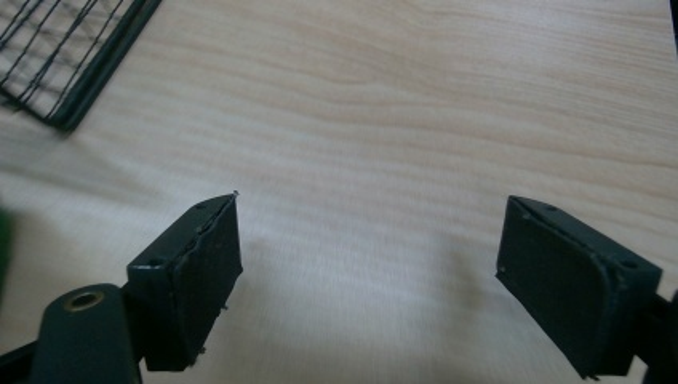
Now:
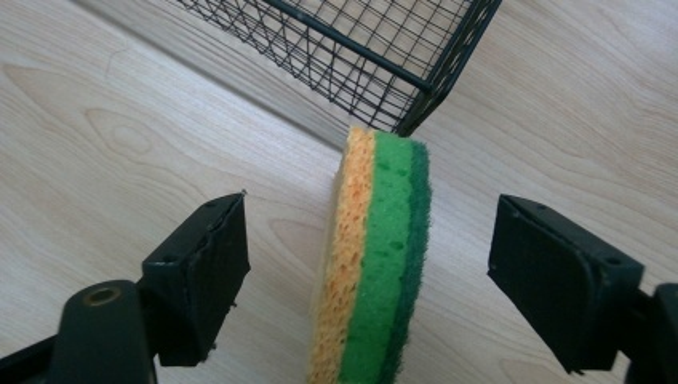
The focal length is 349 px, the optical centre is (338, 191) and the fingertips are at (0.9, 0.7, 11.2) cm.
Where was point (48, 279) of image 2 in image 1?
out of view
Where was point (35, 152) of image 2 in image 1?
out of view
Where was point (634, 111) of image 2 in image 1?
[420, 16]
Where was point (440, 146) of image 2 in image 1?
[142, 117]
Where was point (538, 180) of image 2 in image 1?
[302, 127]
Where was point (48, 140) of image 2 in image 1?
out of view
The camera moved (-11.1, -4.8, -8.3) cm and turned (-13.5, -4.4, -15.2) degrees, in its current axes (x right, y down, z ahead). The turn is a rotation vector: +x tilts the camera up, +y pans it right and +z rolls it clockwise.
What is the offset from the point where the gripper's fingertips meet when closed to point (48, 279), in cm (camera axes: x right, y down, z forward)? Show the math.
Match in image 1: out of view, so can't triangulate
Depth by eye ≈ 18.9 cm
Right of the camera ≈ -15.9 cm
Down from the camera ≈ 4.8 cm
Offset = (right, down, depth) − fingertips = (-15.9, 4.8, 18.9) − (0.9, 0.7, 11.2) = (-16.8, 4.1, 7.7) cm
Would the fingertips close on that exact spot? no
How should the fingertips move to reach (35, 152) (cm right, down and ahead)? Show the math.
Match in image 1: out of view, so can't triangulate
Depth by eye ≈ 19.9 cm
Right of the camera = (x − centre x) × depth ÷ focal length = (35 − 338) × 19.9 ÷ 349 = -17.3 cm
Down from the camera = (y − centre y) × depth ÷ focal length = (152 − 191) × 19.9 ÷ 349 = -2.2 cm
Offset = (right, down, depth) − fingertips = (-17.3, -2.2, 19.9) − (0.9, 0.7, 11.2) = (-18.2, -2.9, 8.7) cm
Would the fingertips close on that exact spot? no
